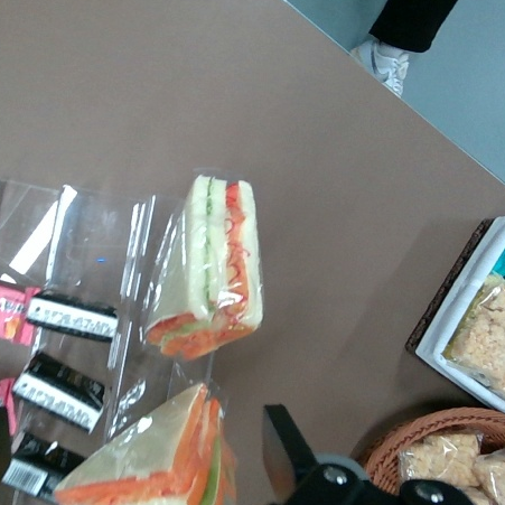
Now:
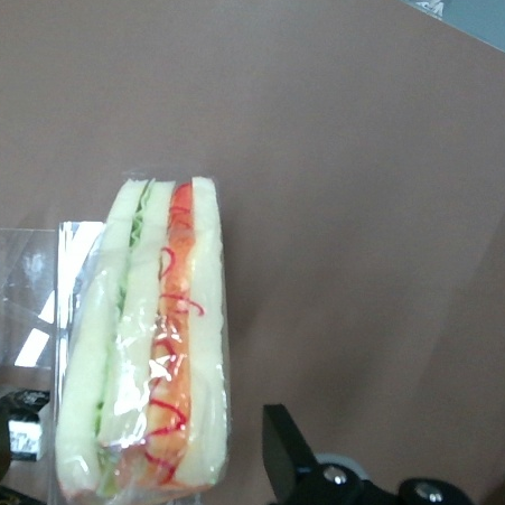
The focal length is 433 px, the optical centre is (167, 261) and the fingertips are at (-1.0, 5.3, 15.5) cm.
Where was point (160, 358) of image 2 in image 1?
[232, 271]
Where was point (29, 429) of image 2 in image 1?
[110, 321]
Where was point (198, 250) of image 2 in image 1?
[246, 223]
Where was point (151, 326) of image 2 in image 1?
[225, 257]
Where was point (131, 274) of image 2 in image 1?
[210, 230]
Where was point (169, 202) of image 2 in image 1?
[225, 192]
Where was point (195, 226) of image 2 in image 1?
[242, 209]
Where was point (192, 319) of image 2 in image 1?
[245, 256]
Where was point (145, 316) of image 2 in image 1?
[221, 252]
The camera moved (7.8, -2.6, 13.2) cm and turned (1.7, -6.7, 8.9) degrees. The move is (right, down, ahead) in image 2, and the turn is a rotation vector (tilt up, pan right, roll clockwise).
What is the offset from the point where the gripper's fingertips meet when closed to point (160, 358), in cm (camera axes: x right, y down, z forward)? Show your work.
Same point in image 1: (232, 271)
Lens distortion: small
Without the rotation = (232, 271) rotated by (-1.7, 6.7, -8.9) degrees = (287, 270)
Shift in x = 287 - 160 = 127 px
Pixels from centre = 287 - 167 = 120 px
Depth = (focal length * move right - pixels from centre * move ahead) / shift = (433 * 7.8 - 120 * 13.2) / 127 = (3377.4 - 1584) / 127 = 1793.4 / 127 = 14.1 cm
Right of the camera = (x - centre x) * depth / focal length = (160 - 167) * 14.1 / 433 = -0.2 cm
Down from the camera = (y - centre y) * depth / focal length = (358 - 261) * 14.1 / 433 = 3.2 cm
Offset = (right, down, depth) - fingertips = (-0.2, 3.2, 14.1) - (-1.0, 5.3, 15.5) = (0.8, -2.1, -1.4) cm
Between the fingers? no
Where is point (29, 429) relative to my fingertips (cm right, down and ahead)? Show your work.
Same point in image 1: (110, 321)
Lens distortion: small
Without the rotation = (110, 321) rotated by (-1.7, 6.7, -8.9) degrees = (172, 338)
Shift in x = 172 - 29 = 143 px
Pixels from centre = 172 - 167 = 5 px
Depth = (focal length * move right - pixels from centre * move ahead) / shift = (433 * 7.8 - 5 * 13.2) / 143 = (3377.4 - 66) / 143 = 3311.4 / 143 = 23.2 cm
Right of the camera = (x - centre x) * depth / focal length = (29 - 167) * 23.2 / 433 = -7.4 cm
Down from the camera = (y - centre y) * depth / focal length = (429 - 261) * 23.2 / 433 = 9.0 cm
Offset = (right, down, depth) - fingertips = (-7.4, 9.0, 23.2) - (-1.0, 5.3, 15.5) = (-6.4, 3.7, 7.7) cm
Between the fingers? no
